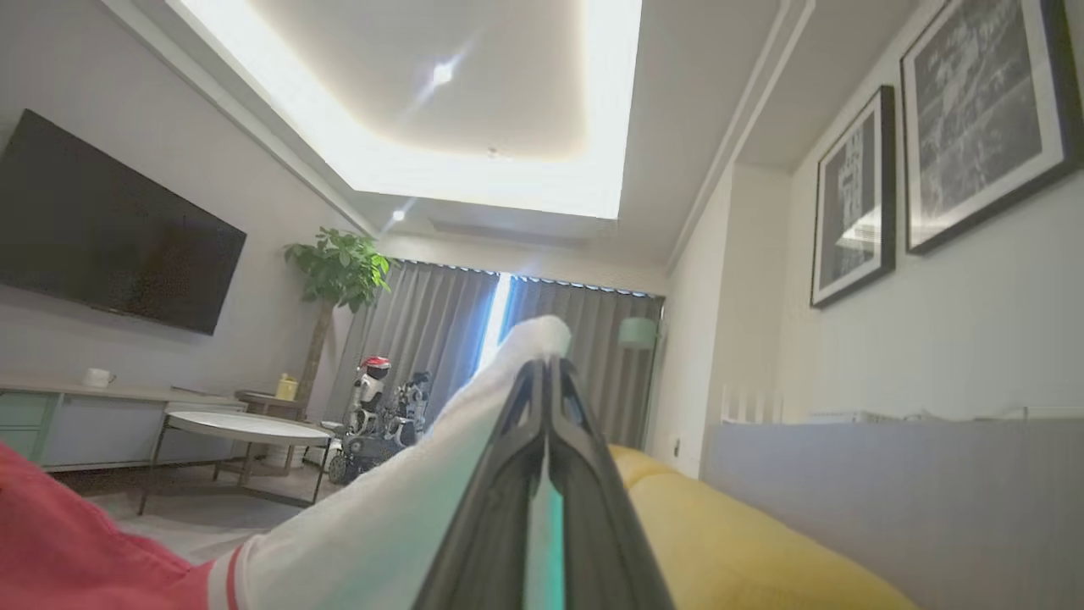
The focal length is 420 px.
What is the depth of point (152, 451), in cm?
214.1
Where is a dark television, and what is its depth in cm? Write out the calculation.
Position in the image: (110, 230)
Edge pixels: (87, 306), (132, 169)
Size in the image = sqrt((132 - 87)^2 + (306 - 169)^2) = 144 px
True size: about 73.4 cm
Depth = focal length * true size / size in the image = 420 * 73.4 / 144 = 214.1 cm
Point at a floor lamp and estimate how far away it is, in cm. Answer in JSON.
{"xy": [637, 331], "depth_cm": 339.0}
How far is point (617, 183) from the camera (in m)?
2.90
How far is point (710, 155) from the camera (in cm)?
239.6
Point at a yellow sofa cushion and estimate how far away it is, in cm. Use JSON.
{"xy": [744, 541], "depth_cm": 58.9}
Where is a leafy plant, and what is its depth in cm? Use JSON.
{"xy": [339, 266], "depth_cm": 343.8}
